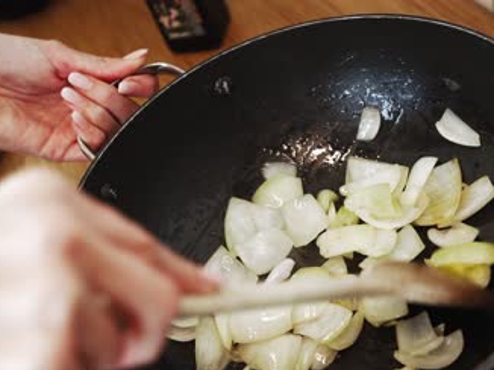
Q: distance between the wok handle at pixel x=143, y=70 and the sliced onion at pixel x=470, y=255, in mm? Return JSON.

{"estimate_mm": 338}

Along the viewing direction, how far away is the wok handle at pixel x=143, y=70, in mm? Return JSON.

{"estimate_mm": 955}

